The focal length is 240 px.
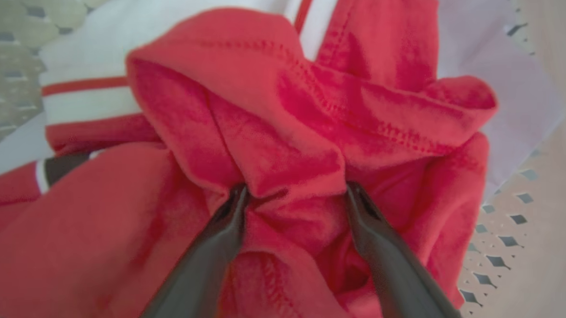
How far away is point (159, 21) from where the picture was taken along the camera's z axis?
11.1 cm

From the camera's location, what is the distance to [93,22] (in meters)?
0.11

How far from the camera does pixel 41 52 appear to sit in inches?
3.92

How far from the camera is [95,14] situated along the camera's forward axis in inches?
4.21

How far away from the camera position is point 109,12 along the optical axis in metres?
0.11

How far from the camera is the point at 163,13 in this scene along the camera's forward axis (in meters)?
0.11

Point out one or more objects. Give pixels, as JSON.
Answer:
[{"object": "stitched hem", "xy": [368, 126]}]

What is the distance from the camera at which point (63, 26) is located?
0.10m

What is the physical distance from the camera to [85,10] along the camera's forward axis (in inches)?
4.09
